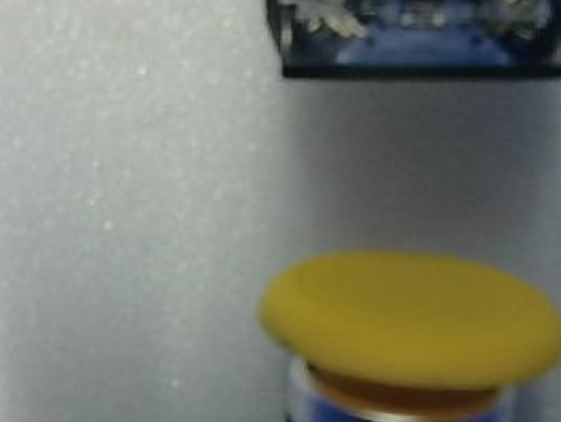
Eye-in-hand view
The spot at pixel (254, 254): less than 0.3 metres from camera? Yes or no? Yes
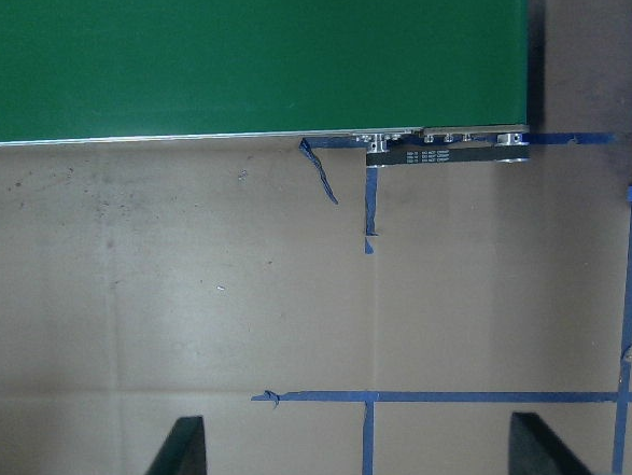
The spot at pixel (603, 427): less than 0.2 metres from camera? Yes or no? No
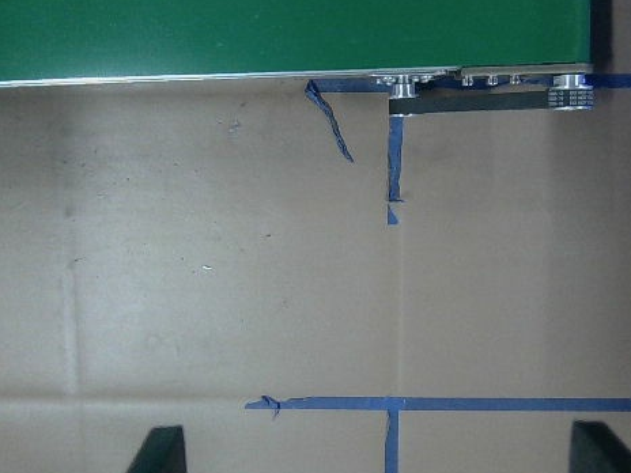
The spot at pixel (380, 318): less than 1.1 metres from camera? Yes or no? Yes
